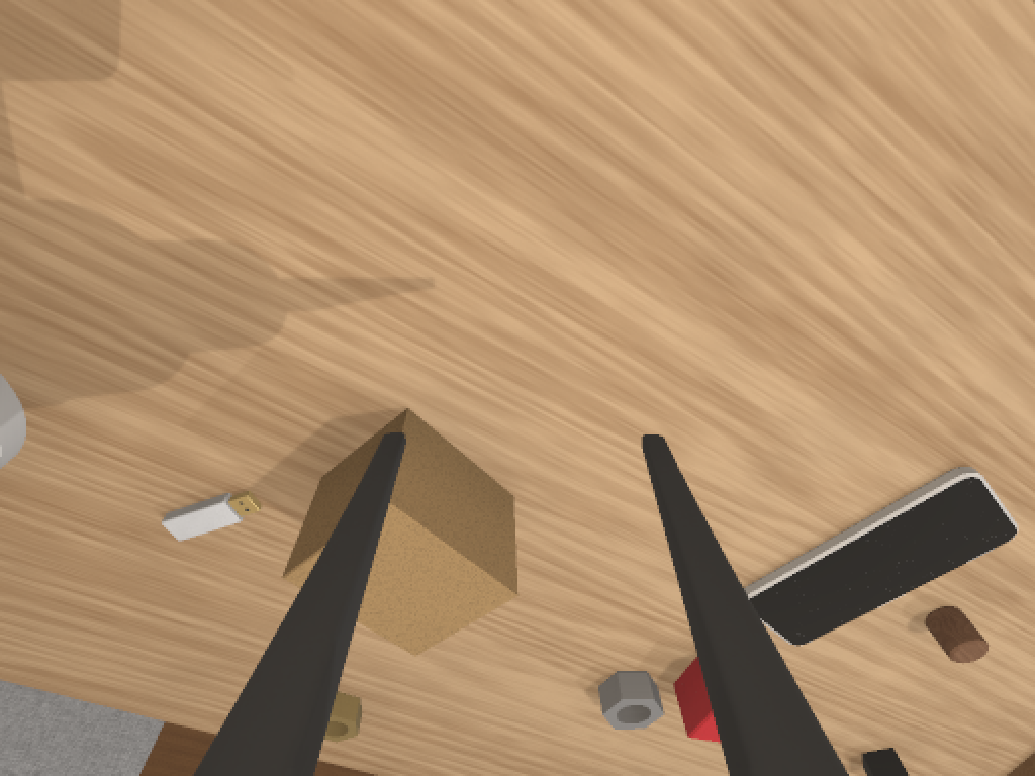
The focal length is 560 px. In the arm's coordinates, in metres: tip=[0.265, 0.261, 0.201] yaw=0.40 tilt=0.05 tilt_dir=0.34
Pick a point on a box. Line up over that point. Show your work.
Box: pixel (423, 538)
Going straight down, the gripper lands at: (511, 269)
Offset right in the picture ≈ -0.039 m
Offset up in the picture ≈ -0.090 m
Picture right, in the arm's axes = (cos(yaw), sin(yaw)) = (cos(0.40), sin(0.40)) = (0.921, 0.389)
Picture up, in the arm's axes = (-sin(yaw), cos(yaw)) = (-0.389, 0.921)
Move = offset right * picture right + offset up * picture up = -0.039 * (0.921, 0.389) + (-0.090) * (-0.389, 0.921) = (-0.001, -0.098) m
New position = tip + move = (0.265, 0.261) + (-0.001, -0.098) = (0.264, 0.163) m
Length of the move = sqrt((-0.001)^2 + (-0.098)^2) = 0.098 m
Lined up before moving (within 0.02 m)? 0.098 >= 0.02, so no
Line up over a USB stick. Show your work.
USB stick: pixel (211, 514)
Going straight down, the gripper lands at: (511, 269)
Offset right in the picture ≈ -0.162 m
Offset up in the picture ≈ -0.129 m
Picture right, in the arm's axes = (cos(yaw), sin(yaw)) = (cos(0.40), sin(0.40)) = (0.921, 0.389)
Picture up, in the arm's axes = (-sin(yaw), cos(yaw)) = (-0.389, 0.921)
Move = offset right * picture right + offset up * picture up = -0.162 * (0.921, 0.389) + (-0.129) * (-0.389, 0.921) = (-0.099, -0.182) m
New position = tip + move = (0.265, 0.261) + (-0.099, -0.182) = (0.166, 0.079) m
Length of the move = sqrt((-0.099)^2 + (-0.182)^2) = 0.207 m
Lined up before moving (within 0.02 m)? 0.207 >= 0.02, so no
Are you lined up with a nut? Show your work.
Nut: pixel (631, 692)
Going straight down, the gripper lands at: (511, 269)
Offset right in the picture ≈ 0.080 m
Offset up in the picture ≈ -0.301 m
Picture right, in the arm's axes = (cos(yaw), sin(yaw)) = (cos(0.40), sin(0.40)) = (0.921, 0.389)
Picture up, in the arm's axes = (-sin(yaw), cos(yaw)) = (-0.389, 0.921)
Move = offset right * picture right + offset up * picture up = 0.080 * (0.921, 0.389) + (-0.301) * (-0.389, 0.921) = (0.191, -0.246) m
New position = tip + move = (0.265, 0.261) + (0.191, -0.246) = (0.456, 0.015) m
Length of the move = sqrt(0.191^2 + (-0.246)^2) = 0.311 m
Lined up (within 0.02 m)? 0.311 >= 0.02, so no
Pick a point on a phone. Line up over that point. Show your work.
Phone: pixel (884, 556)
Going straight down, the gripper lands at: (511, 269)
Offset right in the picture ≈ 0.220 m
Offset up in the picture ≈ -0.179 m
Picture right, in the arm's axes = (cos(yaw), sin(yaw)) = (cos(0.40), sin(0.40)) = (0.921, 0.389)
Picture up, in the arm's axes = (-sin(yaw), cos(yaw)) = (-0.389, 0.921)
Move = offset right * picture right + offset up * picture up = 0.220 * (0.921, 0.389) + (-0.179) * (-0.389, 0.921) = (0.272, -0.079) m
New position = tip + move = (0.265, 0.261) + (0.272, -0.079) = (0.537, 0.182) m
Length of the move = sqrt(0.272^2 + (-0.079)^2) = 0.283 m
Lined up before moving (within 0.02 m)? 0.283 >= 0.02, so no
